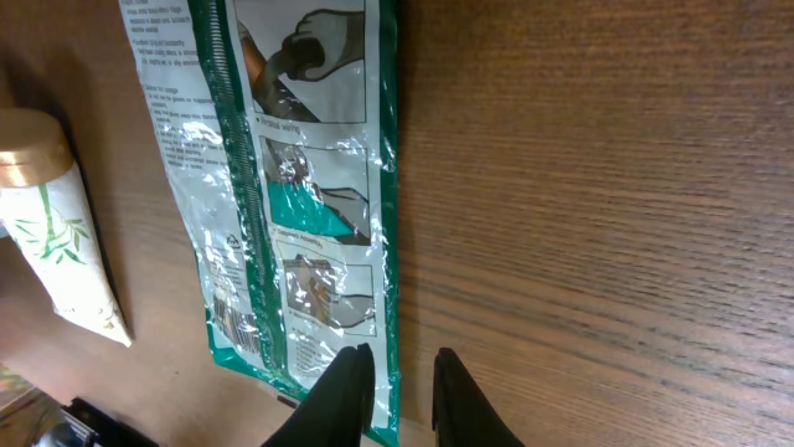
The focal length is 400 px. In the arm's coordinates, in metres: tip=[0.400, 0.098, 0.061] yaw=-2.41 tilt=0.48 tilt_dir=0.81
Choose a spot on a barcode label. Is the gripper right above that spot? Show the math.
Barcode label: at (236, 322)
Spot straight below the gripper: (479, 243)
Error right in the image ≈ -0.130 m
Error up in the image ≈ -0.080 m
Image right, in the arm's axes = (cos(yaw), sin(yaw)) = (cos(-2.41), sin(-2.41)) = (-0.744, -0.668)
Image up, in the arm's axes = (-sin(yaw), cos(yaw)) = (0.668, -0.744)
Move = error right × image right + error up × image up = -0.130 × (-0.744, -0.668) + (-0.080) × (0.668, -0.744) = (0.043, 0.146) m
Target = tip + move = (0.400, 0.098) + (0.043, 0.146) = (0.443, 0.244) m
Distance to move = √(0.043² + 0.146²) = 0.152 m
Lined up (within 0.02 m)? 0.152 ≥ 0.02, so no
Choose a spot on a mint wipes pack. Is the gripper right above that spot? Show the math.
Mint wipes pack: at (266, 72)
Spot straight below the gripper: (479, 243)
Error right in the image ≈ -0.081 m
Error up in the image ≈ 0.057 m
Image right, in the arm's axes = (cos(yaw), sin(yaw)) = (cos(-2.41), sin(-2.41)) = (-0.744, -0.668)
Image up, in the arm's axes = (-sin(yaw), cos(yaw)) = (0.668, -0.744)
Move = error right × image right + error up × image up = -0.081 × (-0.744, -0.668) + 0.057 × (0.668, -0.744) = (0.098, 0.012) m
Target = tip + move = (0.400, 0.098) + (0.098, 0.012) = (0.498, 0.110) m
Distance to move = √(0.098² + 0.012²) = 0.099 m
Lined up (within 0.02 m)? 0.099 ≥ 0.02, so no
